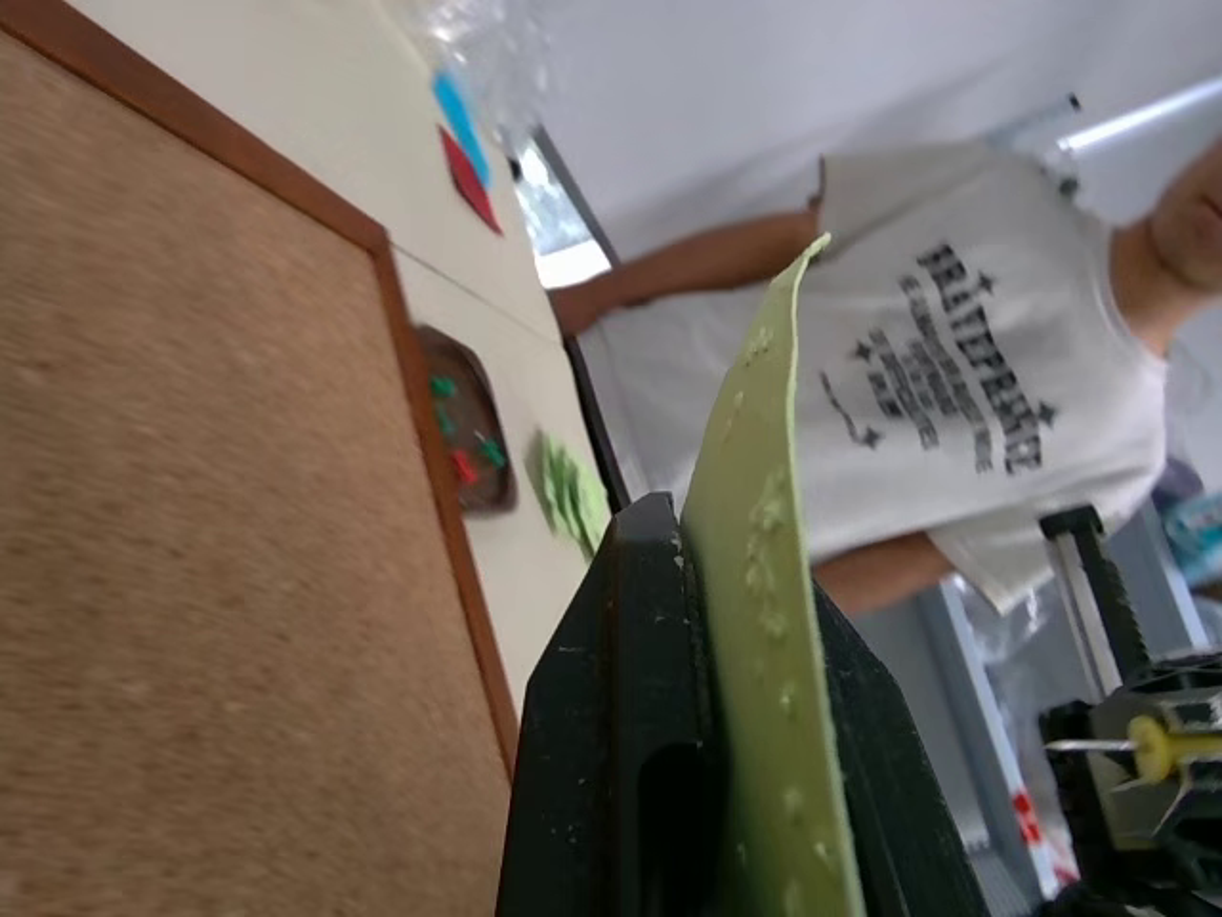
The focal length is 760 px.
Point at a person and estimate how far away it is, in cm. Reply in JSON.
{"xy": [953, 419], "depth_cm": 80.0}
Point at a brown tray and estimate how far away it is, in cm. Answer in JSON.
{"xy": [482, 493], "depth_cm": 34.4}
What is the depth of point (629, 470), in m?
0.807
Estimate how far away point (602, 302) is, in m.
0.880
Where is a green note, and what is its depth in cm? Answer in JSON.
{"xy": [762, 575], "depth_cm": 6.3}
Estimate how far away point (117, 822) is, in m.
0.133
